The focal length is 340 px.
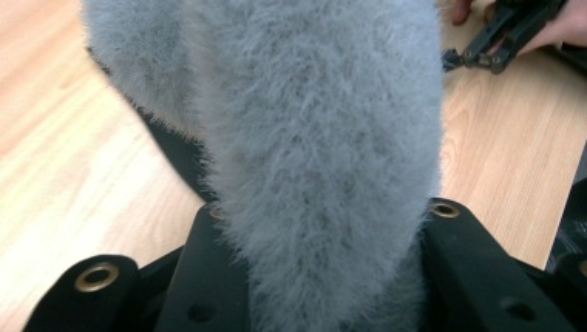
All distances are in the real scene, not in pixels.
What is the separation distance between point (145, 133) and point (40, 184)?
0.272 ft

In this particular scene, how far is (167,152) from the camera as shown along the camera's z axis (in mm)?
264

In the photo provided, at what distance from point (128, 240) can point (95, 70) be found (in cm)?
14.6

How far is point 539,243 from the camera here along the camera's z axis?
0.290m

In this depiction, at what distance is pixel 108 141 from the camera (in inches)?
10.37

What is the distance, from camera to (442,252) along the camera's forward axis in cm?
6.6

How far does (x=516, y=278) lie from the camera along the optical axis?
58 mm

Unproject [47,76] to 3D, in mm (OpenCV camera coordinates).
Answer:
(-202, -73, 271)

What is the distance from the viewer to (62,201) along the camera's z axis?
0.806 feet

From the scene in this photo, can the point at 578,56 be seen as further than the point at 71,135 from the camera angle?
Yes

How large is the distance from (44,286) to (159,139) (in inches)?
5.05

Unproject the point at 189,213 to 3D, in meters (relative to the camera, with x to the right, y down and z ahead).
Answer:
(-0.080, 0.037, 0.256)

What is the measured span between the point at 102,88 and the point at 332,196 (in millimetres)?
279

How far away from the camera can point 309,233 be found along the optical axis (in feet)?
0.203

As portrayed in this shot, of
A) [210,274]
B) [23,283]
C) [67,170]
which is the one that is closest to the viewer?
[210,274]

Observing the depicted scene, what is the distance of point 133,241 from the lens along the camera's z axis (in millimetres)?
245

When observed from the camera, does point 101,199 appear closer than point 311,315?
No
